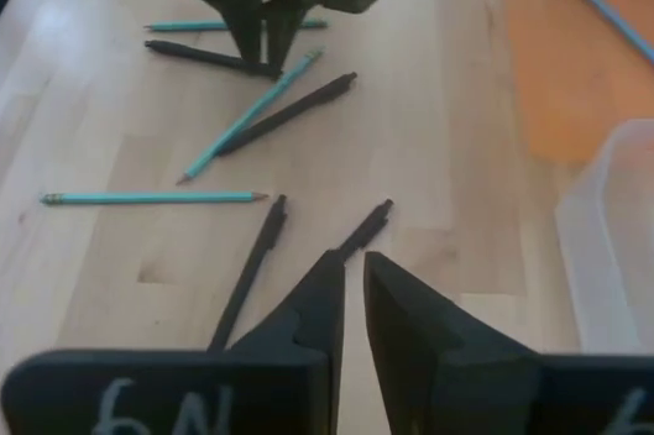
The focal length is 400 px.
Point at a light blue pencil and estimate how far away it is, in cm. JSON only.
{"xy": [289, 77], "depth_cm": 37.0}
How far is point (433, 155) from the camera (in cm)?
33.2
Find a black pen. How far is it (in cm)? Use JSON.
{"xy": [336, 88], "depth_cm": 36.2}
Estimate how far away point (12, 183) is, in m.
0.339
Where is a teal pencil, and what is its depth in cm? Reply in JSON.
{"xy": [94, 198], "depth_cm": 32.5}
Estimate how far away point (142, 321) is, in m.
0.284
